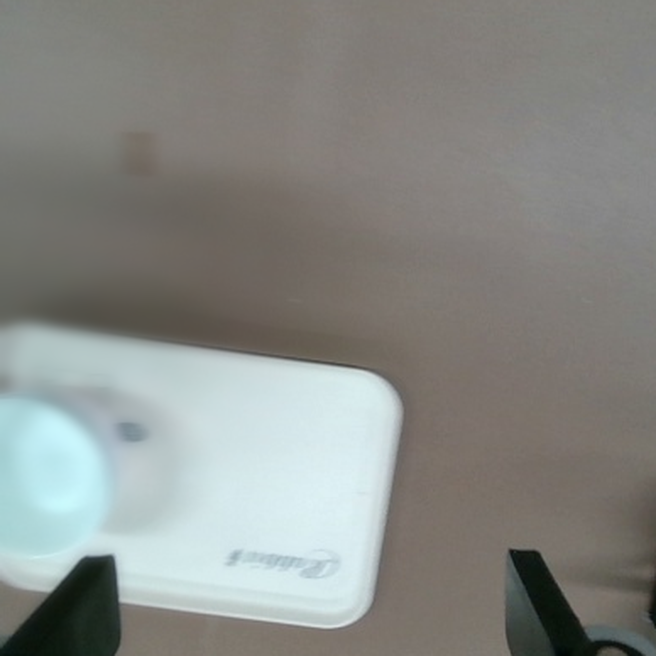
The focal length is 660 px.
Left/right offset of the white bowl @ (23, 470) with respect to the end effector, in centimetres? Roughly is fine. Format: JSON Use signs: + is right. {"right_cm": -24}
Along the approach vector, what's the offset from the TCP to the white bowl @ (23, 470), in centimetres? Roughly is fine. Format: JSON {"estimate_cm": 32}
